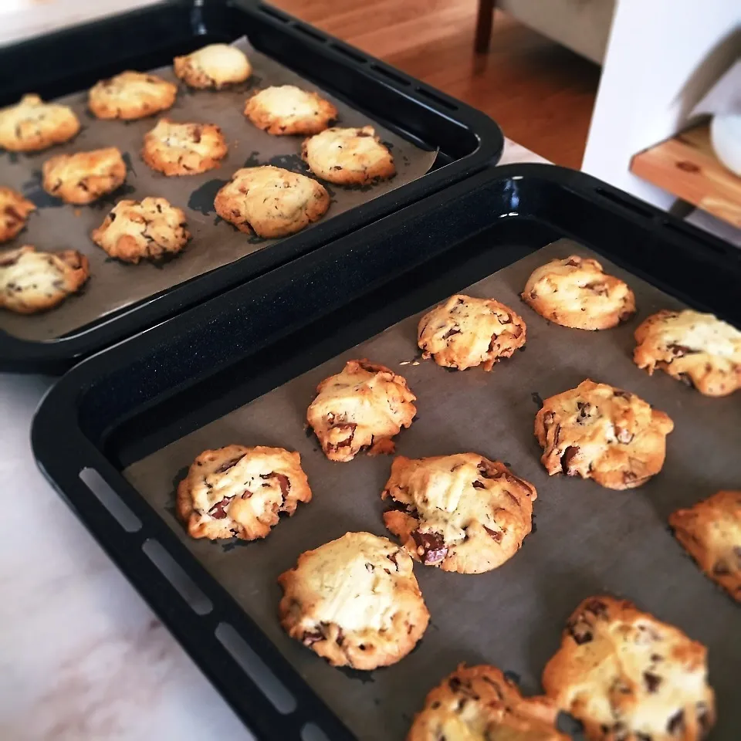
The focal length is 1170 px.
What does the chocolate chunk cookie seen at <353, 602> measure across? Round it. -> 0.06 metres
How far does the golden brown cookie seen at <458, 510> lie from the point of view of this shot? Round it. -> 0.50 metres
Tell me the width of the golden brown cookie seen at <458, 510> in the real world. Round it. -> 0.07 metres
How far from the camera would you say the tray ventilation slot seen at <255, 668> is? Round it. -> 0.44 metres
